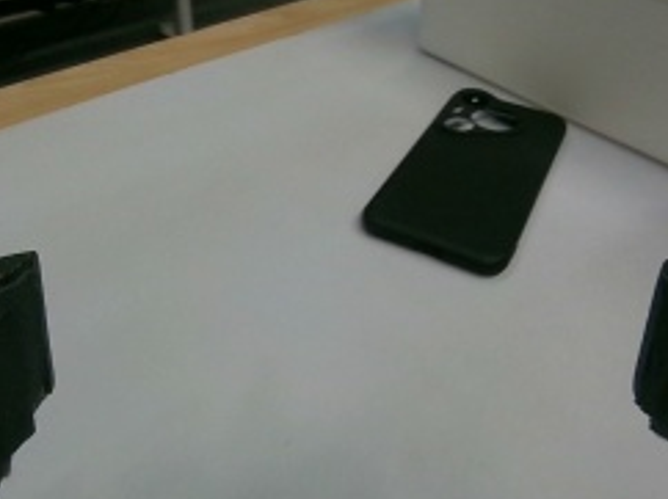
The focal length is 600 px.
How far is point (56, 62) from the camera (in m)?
1.816
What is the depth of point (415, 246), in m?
0.300
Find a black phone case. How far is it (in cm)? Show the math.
Position in the image: (451, 205)
Opposite edges: (409, 151), (534, 204)
Size in pixels = sqrt((534 - 409)^2 + (204 - 151)^2) = 136 px
Actual size ≈ 7.5 cm
Depth = focal length * actual size / size in pixels = 600 * 7.5 / 136 = 33.1 cm
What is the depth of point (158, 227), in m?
0.313
